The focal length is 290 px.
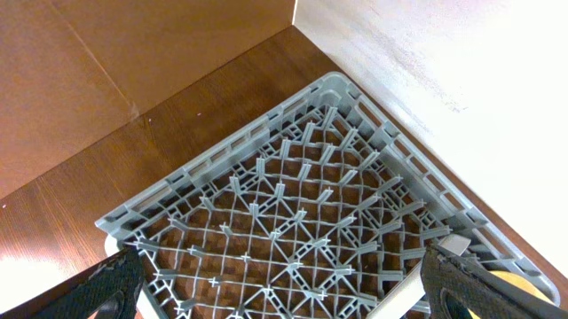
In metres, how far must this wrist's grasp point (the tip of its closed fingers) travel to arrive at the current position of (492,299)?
0.057

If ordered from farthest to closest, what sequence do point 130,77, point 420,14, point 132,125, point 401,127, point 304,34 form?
1. point 304,34
2. point 401,127
3. point 132,125
4. point 130,77
5. point 420,14

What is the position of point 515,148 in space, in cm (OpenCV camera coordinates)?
(36.4, -1.9, 45.0)

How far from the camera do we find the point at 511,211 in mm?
522

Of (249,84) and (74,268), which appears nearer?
(74,268)

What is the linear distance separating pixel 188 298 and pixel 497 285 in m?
0.476

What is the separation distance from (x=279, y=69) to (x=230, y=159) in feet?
0.835

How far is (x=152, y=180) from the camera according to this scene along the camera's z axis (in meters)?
0.526

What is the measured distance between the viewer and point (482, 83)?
43.3 centimetres

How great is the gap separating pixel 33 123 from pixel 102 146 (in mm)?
123

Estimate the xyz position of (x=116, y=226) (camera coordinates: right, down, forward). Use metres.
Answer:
(-0.251, 0.099, 0.427)

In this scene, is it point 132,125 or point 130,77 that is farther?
point 132,125

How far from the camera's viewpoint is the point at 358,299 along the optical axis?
46.4 cm

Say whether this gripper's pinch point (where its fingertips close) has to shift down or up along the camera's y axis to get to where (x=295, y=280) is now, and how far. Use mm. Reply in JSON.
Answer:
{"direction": "down", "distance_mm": 163}

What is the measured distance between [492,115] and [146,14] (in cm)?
54.9

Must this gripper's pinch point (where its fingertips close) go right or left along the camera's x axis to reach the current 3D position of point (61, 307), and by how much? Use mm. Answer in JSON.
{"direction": "left", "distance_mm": 51}

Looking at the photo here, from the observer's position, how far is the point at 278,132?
56.6 centimetres

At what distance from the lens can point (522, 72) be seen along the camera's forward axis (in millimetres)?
385

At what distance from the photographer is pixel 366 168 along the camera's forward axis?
55.2 cm

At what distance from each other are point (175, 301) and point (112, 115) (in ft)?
1.127

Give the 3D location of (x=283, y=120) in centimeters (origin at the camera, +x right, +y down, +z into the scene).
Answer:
(-0.2, -7.5, 54.3)

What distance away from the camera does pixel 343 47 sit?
61.9 cm

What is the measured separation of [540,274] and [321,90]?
0.447m

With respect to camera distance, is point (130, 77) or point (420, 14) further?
point (130, 77)

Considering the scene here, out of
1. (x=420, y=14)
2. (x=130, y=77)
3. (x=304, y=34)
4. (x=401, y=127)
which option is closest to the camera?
(x=420, y=14)

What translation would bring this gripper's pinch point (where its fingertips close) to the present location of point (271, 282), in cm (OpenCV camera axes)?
(-2.1, 16.4, 37.1)

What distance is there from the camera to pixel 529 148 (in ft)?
1.420
